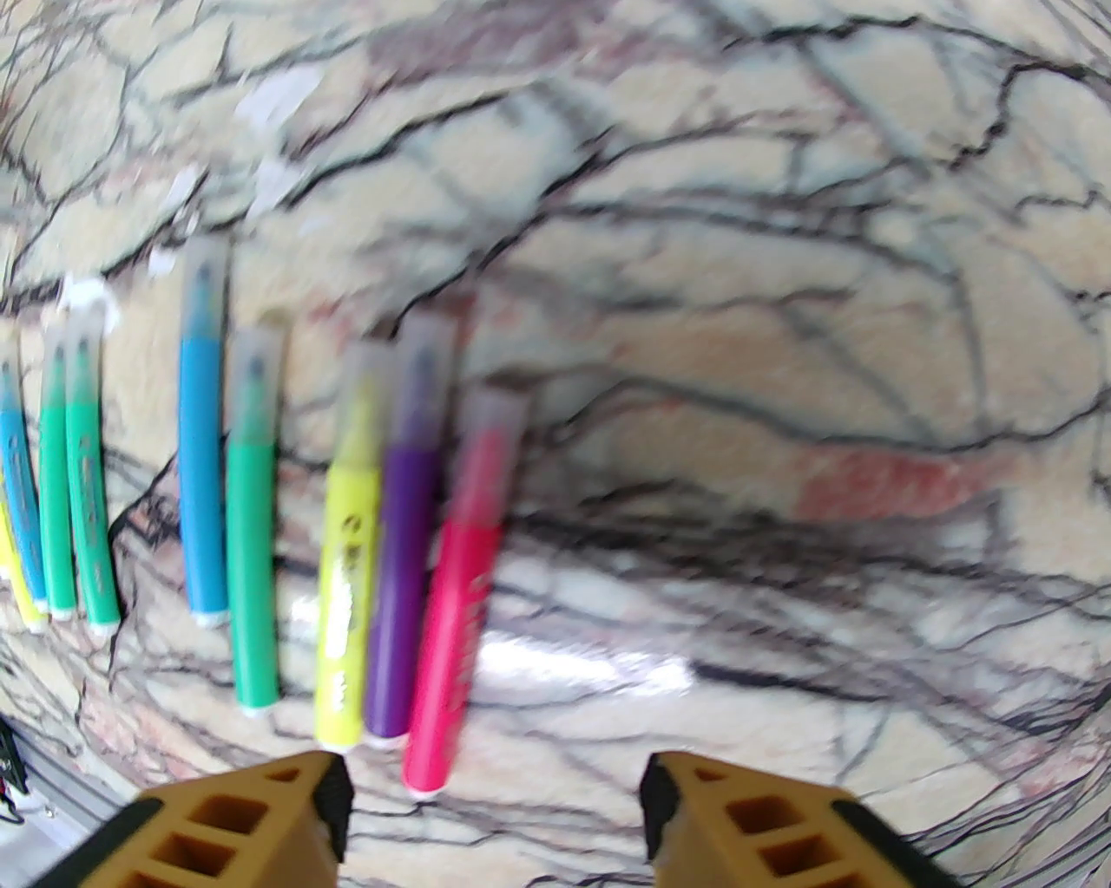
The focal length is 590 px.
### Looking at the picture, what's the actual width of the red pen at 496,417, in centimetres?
approx. 1.6 cm

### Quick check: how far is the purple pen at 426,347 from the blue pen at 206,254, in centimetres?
approx. 8.9 cm

